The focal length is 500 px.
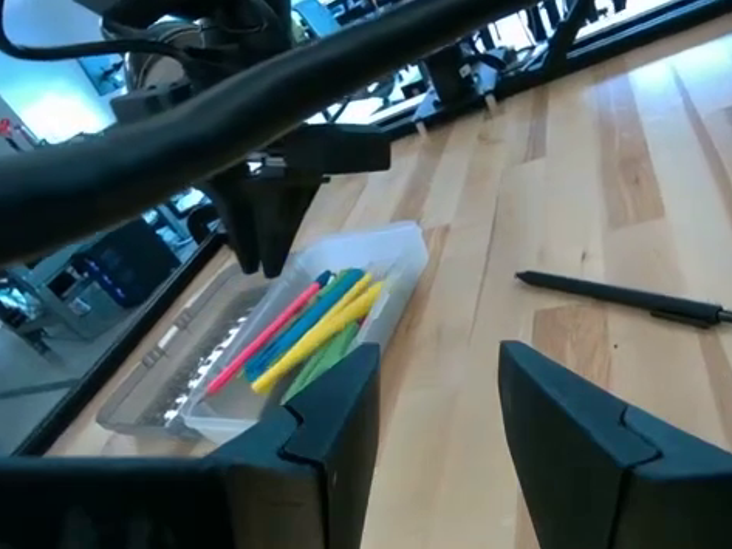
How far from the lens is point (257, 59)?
0.30 meters

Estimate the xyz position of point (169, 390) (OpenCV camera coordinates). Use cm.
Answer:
(-18.4, 10.9, 47.9)

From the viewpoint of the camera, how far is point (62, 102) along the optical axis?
388.7 centimetres

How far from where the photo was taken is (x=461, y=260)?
418mm

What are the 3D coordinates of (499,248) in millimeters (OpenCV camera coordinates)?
(109, -21, 406)

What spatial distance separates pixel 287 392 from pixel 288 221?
0.12m

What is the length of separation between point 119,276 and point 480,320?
3503mm

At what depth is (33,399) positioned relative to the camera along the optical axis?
3.04 meters

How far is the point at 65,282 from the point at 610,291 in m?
3.90

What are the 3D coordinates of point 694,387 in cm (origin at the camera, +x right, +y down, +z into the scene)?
(15.9, 5.5, 23.1)

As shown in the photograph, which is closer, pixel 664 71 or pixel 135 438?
pixel 135 438

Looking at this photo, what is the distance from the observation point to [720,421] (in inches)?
8.37

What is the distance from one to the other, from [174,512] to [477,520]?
233 mm

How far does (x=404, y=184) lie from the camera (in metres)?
0.61

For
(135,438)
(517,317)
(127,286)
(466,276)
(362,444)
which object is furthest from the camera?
(127,286)

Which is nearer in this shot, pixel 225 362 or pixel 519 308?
pixel 519 308

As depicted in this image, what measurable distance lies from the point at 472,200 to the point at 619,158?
138 millimetres

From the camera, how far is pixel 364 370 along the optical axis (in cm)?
8.9

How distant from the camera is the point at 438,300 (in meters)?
0.39

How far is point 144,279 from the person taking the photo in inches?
138.45

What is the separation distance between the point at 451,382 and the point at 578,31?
0.51 m

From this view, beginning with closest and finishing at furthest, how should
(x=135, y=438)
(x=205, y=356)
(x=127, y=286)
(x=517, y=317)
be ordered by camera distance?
(x=517, y=317)
(x=135, y=438)
(x=205, y=356)
(x=127, y=286)

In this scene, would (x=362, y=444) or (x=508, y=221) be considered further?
(x=508, y=221)
